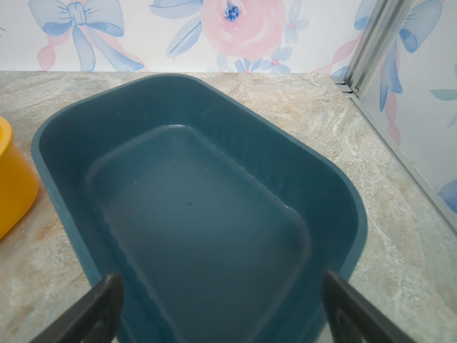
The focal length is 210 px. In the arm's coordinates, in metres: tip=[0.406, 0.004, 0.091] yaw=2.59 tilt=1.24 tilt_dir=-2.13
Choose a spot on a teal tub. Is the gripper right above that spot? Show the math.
Teal tub: at (198, 204)
Going straight down, the gripper lands at: (217, 320)
Offset right in the image ≈ -0.020 m
Offset up in the image ≈ 0.088 m
Image right, in the arm's axes = (cos(yaw), sin(yaw)) = (cos(2.59), sin(2.59)) = (-0.852, 0.524)
Image up, in the arm's axes = (-sin(yaw), cos(yaw)) = (-0.524, -0.852)
Move = offset right * image right + offset up * image up = -0.020 * (-0.852, 0.524) + 0.088 * (-0.524, -0.852) = (-0.029, -0.085) m
Target = tip + move = (0.406, 0.004) + (-0.029, -0.085) = (0.377, -0.081) m
Length of the move = sqrt((-0.029)^2 + (-0.085)^2) = 0.090 m
Lined up (within 0.02 m)? 0.090 >= 0.02, so no
